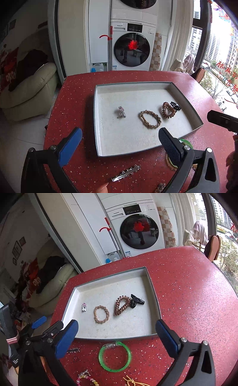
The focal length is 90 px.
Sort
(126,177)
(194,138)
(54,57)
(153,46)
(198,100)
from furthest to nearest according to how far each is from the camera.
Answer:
1. (153,46)
2. (54,57)
3. (198,100)
4. (194,138)
5. (126,177)

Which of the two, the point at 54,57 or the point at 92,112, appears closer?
the point at 92,112

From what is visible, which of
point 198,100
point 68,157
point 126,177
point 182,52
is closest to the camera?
point 68,157

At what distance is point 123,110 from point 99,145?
4.41 inches

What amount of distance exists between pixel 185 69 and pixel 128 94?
2.802 ft

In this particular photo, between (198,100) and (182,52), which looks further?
(182,52)

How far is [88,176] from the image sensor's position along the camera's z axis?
12.9 centimetres

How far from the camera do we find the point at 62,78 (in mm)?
881

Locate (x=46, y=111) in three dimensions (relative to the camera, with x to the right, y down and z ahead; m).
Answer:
(-0.751, 0.104, 0.718)

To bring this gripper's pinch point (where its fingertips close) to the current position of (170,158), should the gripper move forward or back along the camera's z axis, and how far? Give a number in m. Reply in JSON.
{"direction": "back", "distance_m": 0.063}

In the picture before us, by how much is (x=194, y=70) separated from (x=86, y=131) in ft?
4.03

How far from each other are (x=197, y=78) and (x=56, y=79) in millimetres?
1509

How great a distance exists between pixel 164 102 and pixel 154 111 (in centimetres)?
6.2

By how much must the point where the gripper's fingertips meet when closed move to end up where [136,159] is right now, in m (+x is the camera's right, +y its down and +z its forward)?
(0.035, 0.086, 0.031)

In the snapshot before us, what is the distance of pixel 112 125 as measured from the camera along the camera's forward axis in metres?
0.22

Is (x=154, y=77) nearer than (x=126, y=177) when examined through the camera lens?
No

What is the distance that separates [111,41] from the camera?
2.610ft

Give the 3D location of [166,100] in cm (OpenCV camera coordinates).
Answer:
(15.9, -0.4, 28.9)

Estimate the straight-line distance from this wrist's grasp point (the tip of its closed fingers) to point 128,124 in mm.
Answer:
95

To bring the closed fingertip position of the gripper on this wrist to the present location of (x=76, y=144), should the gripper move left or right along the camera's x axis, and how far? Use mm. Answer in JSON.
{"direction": "left", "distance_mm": 50}

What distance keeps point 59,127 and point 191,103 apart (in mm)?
472

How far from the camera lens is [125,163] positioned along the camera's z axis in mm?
156

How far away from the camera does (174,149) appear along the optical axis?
65 mm

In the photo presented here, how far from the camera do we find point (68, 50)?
678 millimetres

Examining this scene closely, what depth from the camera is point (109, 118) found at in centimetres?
23.1

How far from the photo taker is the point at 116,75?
0.40m

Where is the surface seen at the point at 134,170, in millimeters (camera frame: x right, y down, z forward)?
(28, 134, 140)
